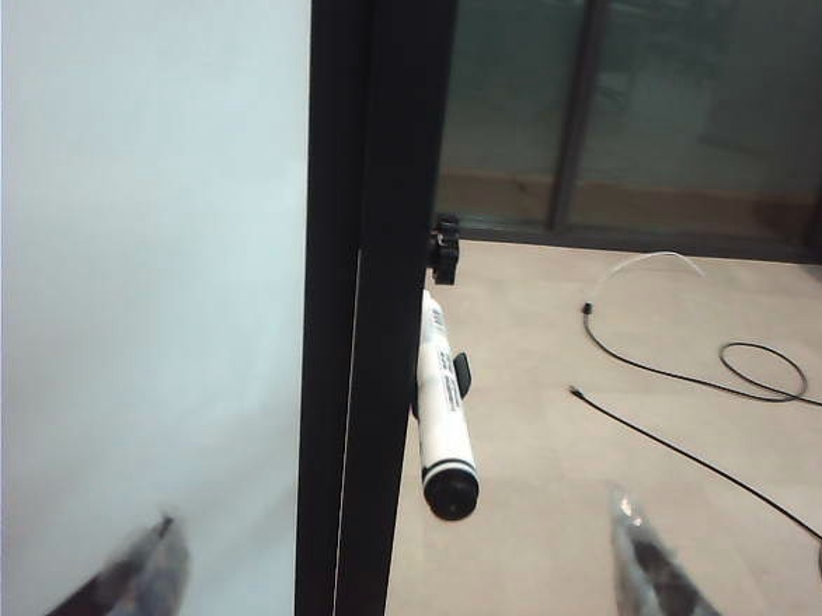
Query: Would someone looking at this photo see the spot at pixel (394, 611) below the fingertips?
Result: Yes.
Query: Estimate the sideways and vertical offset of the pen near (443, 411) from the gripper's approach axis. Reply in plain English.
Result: The alignment correction needed for the pen near (443, 411) in the end effector's frame is 3 millimeters to the right and 58 millimeters down.
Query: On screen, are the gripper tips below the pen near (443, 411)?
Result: Yes.
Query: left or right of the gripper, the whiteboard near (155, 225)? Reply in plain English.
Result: Relative to the gripper, the whiteboard near (155, 225) is on the left.
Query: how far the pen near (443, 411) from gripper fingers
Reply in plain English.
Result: The pen near (443, 411) is located 104 millimeters from the end effector's fingertips.
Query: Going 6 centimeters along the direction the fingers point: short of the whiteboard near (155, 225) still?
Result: Yes
